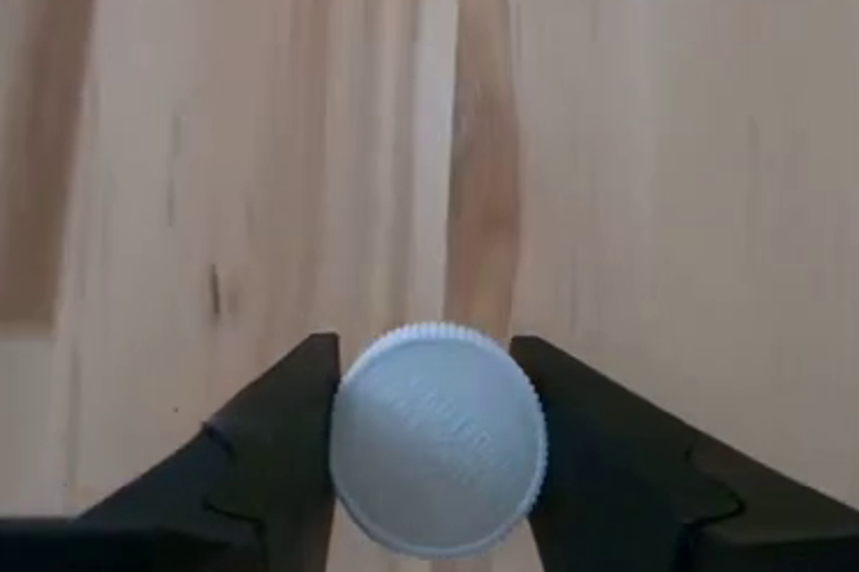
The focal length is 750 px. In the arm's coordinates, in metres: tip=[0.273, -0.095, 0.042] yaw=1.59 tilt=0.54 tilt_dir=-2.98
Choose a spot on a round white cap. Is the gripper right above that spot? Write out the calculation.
Round white cap: at (434, 443)
Spot straight below the gripper: (438, 373)
Gap right in the image ≈ 0.000 m
Gap up in the image ≈ -0.009 m
Image right, in the arm's axes = (cos(yaw), sin(yaw)) = (cos(1.59), sin(1.59)) = (-0.019, 1.000)
Image up, in the arm's axes = (-sin(yaw), cos(yaw)) = (-1.000, -0.019)
Move = gap right × image right + gap up × image up = 0.000 × (-0.019, 1.000) + (-0.009) × (-1.000, -0.019) = (0.009, 0.000) m
Target = tip + move = (0.273, -0.095) + (0.009, 0.000) = (0.282, -0.095) m
Distance to move = √(0.009² + 0.000²) = 0.009 m
Lined up (within 0.02 m)? 0.009 < 0.02, so yes
